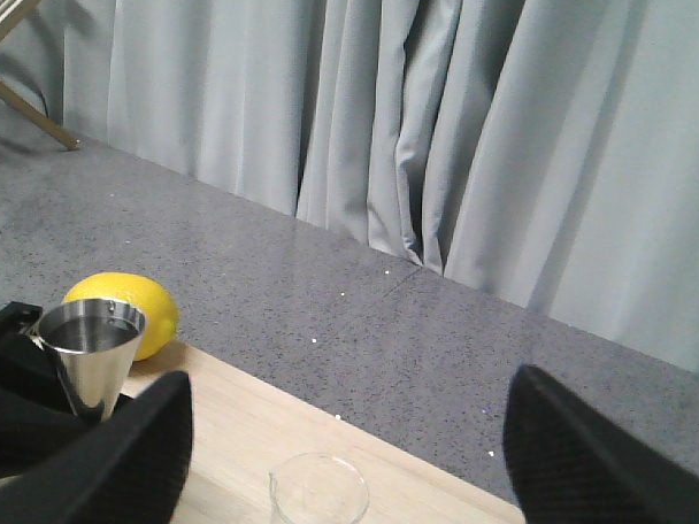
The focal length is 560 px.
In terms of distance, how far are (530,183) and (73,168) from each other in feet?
2.086

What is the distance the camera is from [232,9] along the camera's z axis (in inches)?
30.12

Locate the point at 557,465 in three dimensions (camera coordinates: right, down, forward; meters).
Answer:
(0.034, 0.034, 0.093)

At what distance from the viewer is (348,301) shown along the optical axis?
606 millimetres

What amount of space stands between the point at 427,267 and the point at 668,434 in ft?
1.033

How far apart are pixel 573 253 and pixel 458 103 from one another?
214 mm

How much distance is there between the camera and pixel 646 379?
55.6 cm

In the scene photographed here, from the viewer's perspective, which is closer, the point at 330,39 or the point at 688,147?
the point at 688,147

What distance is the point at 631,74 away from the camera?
56.2 cm

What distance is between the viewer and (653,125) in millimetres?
557

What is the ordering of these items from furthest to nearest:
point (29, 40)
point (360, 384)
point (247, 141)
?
point (29, 40) → point (247, 141) → point (360, 384)

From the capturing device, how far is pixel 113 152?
91.9 cm

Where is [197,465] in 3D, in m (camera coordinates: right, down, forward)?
(-0.095, 0.127, 0.358)

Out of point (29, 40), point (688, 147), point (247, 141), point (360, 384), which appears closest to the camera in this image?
point (360, 384)

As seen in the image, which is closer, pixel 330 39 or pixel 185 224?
pixel 330 39

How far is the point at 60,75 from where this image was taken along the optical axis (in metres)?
0.945

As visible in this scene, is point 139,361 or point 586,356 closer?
point 139,361

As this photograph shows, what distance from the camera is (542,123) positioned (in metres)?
0.599

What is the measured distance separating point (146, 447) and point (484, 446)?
389 millimetres

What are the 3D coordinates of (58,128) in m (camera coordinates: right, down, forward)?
(-0.451, -0.208, 0.884)

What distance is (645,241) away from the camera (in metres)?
0.570

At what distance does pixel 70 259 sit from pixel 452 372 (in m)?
0.408
